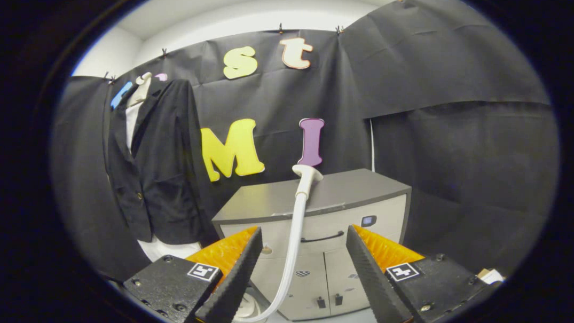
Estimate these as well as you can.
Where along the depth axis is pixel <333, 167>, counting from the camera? 97.3cm
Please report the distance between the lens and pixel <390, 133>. 75.2cm
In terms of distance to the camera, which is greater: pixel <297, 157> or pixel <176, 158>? pixel <297, 157>
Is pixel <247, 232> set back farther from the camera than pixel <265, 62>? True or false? false
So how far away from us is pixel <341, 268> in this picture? 42.1cm
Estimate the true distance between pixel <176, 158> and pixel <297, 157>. 62.3cm
